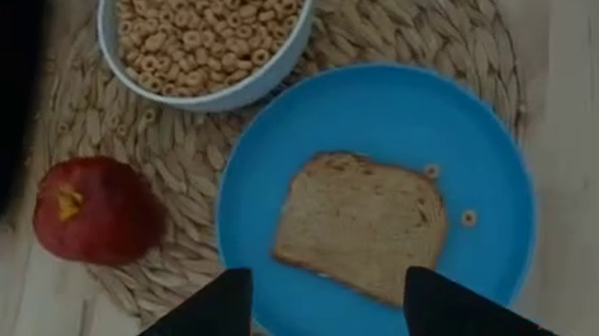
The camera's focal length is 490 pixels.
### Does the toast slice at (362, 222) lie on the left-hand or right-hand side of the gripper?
right

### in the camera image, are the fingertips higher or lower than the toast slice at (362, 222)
lower

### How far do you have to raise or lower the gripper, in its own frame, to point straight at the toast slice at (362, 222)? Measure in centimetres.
down 6.5 centimetres

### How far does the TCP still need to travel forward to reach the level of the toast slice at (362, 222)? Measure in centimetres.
20.6 centimetres

